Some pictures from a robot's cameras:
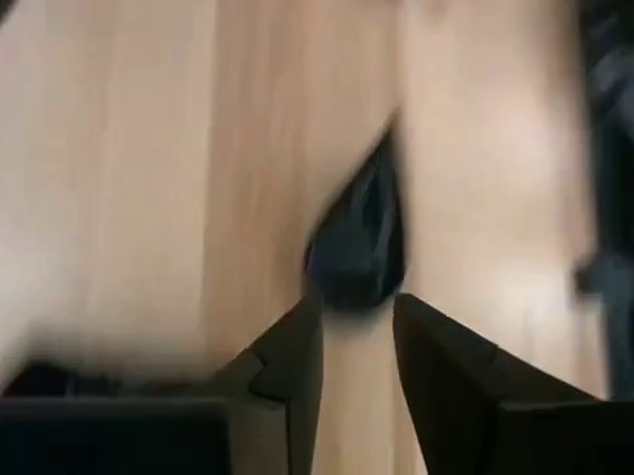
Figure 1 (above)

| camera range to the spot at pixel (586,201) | 10.3 inches |
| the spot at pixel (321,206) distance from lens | 8.1 inches |
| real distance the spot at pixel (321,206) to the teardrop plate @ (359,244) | 1.1 inches |
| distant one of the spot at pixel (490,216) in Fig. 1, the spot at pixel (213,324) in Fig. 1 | the spot at pixel (490,216) in Fig. 1 |
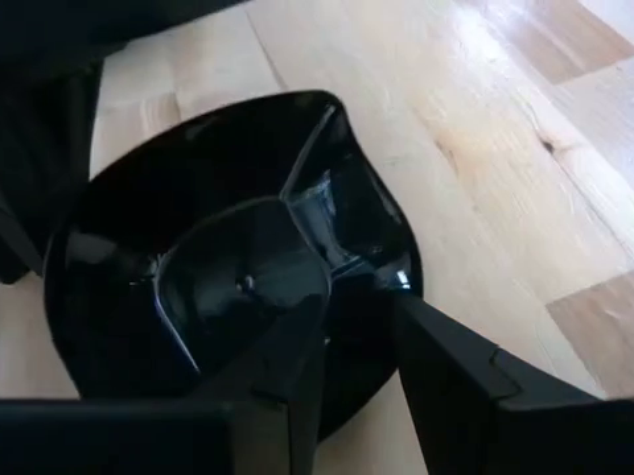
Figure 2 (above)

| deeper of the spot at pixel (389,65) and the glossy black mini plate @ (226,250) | the spot at pixel (389,65) |
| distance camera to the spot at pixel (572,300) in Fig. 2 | 4.7 inches |
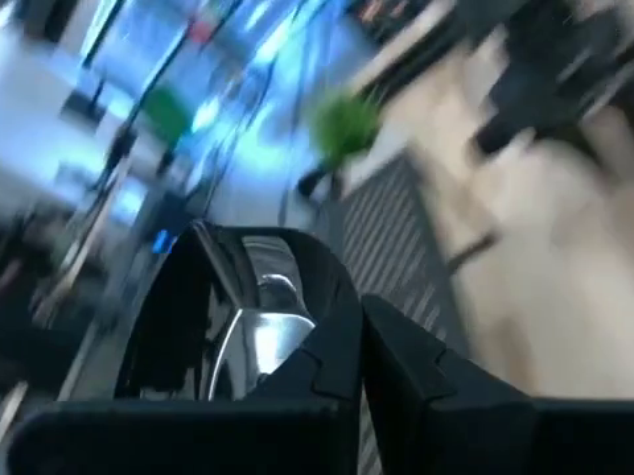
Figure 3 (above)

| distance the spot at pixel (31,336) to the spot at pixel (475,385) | 156.1 inches |
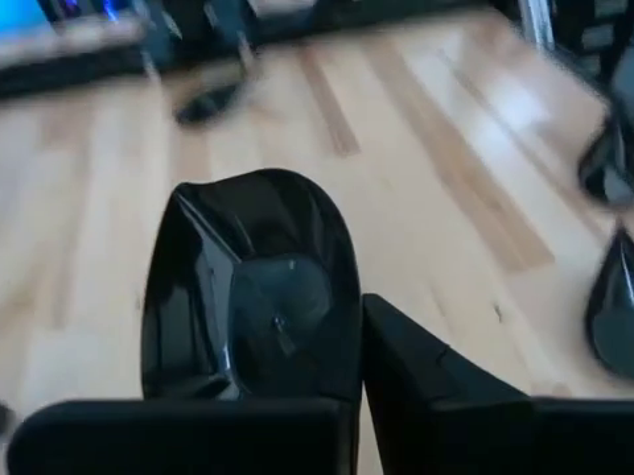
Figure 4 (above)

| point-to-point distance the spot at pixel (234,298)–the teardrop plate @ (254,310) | 0.3 inches |
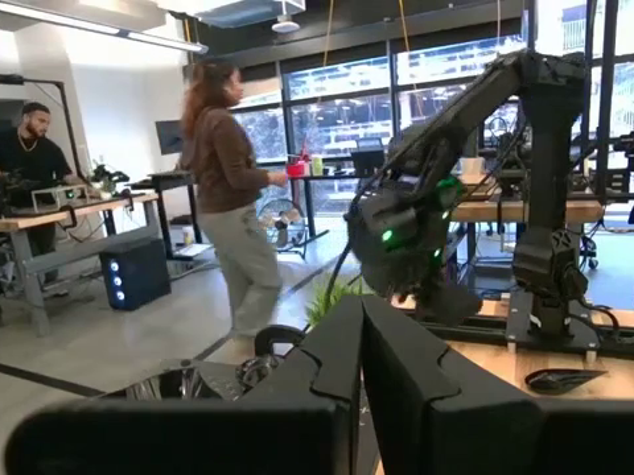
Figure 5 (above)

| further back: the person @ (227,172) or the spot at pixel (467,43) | the spot at pixel (467,43) |
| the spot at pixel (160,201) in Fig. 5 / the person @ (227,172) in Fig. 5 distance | 90.1 inches |
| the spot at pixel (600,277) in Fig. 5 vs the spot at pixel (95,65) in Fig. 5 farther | the spot at pixel (95,65) in Fig. 5 |
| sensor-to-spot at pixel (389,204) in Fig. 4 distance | 13.1 inches |
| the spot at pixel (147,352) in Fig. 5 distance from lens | 106.9 inches |
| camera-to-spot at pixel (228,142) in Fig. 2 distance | 5.5 inches |
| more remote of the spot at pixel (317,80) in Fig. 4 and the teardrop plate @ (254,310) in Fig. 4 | the spot at pixel (317,80) in Fig. 4 |
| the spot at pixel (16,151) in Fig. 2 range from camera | 4.3 inches |
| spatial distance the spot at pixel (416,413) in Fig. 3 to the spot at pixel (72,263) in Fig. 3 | 153.0 inches |
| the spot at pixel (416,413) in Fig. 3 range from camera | 2.4 inches |
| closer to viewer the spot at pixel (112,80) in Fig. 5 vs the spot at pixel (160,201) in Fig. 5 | the spot at pixel (160,201) in Fig. 5 |
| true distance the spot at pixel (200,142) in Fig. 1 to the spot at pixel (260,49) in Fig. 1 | 2.2 inches |
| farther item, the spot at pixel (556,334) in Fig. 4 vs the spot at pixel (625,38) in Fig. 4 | the spot at pixel (625,38) in Fig. 4 |
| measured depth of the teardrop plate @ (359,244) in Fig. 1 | 7.7 inches |
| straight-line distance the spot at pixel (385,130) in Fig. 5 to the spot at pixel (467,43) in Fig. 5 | 47.5 inches |
